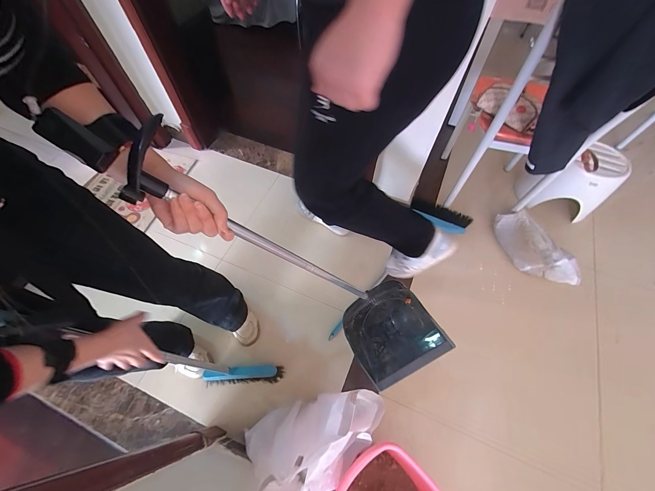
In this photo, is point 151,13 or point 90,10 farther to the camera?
point 151,13

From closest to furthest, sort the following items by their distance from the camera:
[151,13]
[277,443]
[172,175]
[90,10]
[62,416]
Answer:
[172,175]
[277,443]
[62,416]
[90,10]
[151,13]

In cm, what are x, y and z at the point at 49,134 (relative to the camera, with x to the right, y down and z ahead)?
(-30.1, -12.0, 30.0)

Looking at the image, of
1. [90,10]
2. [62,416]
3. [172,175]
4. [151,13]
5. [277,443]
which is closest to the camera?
[172,175]

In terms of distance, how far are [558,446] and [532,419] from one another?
0.276ft

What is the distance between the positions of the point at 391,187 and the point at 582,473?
110.0cm

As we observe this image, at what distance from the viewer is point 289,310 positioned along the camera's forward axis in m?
1.09

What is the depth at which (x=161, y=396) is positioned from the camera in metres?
0.92

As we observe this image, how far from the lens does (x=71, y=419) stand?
0.88 meters

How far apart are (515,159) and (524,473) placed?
1329 mm

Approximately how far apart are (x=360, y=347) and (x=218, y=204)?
23.30 inches

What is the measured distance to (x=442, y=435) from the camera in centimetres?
90.9

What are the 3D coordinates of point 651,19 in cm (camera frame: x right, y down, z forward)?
(68.3, -47.6, 58.3)

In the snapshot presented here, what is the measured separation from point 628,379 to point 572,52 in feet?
3.19

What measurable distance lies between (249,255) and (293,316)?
320 millimetres

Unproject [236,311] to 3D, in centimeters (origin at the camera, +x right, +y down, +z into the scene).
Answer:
(-31.6, 23.0, 96.2)

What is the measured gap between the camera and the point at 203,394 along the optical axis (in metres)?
0.93

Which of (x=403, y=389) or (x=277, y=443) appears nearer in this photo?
(x=277, y=443)

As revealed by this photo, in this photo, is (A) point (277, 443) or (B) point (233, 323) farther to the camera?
(B) point (233, 323)

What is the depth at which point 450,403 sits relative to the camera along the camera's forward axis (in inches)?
37.15

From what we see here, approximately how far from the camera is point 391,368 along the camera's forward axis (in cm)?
73.7

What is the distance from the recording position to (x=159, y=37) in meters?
1.26

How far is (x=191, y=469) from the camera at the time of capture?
0.68m
